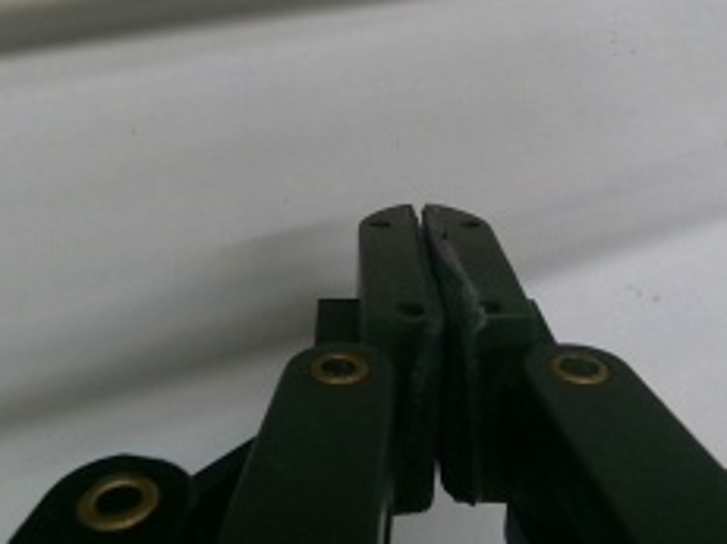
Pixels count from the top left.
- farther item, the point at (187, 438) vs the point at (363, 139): The point at (363, 139)
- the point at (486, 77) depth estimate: 15 cm
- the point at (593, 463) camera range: 6 cm
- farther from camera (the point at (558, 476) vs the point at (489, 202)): The point at (489, 202)
